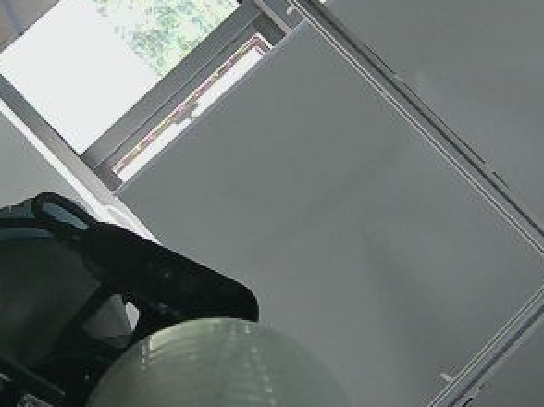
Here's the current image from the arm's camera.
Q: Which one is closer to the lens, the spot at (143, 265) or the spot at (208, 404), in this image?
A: Between the spot at (143, 265) and the spot at (208, 404), the one that comes first in depth is the spot at (208, 404).
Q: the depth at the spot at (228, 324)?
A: The depth of the spot at (228, 324) is 214 mm.
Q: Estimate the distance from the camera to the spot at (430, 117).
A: The spot at (430, 117) has a depth from the camera of 1466 mm.
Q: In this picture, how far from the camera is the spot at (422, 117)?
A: In this image, the depth of the spot at (422, 117) is roughly 1465 mm.
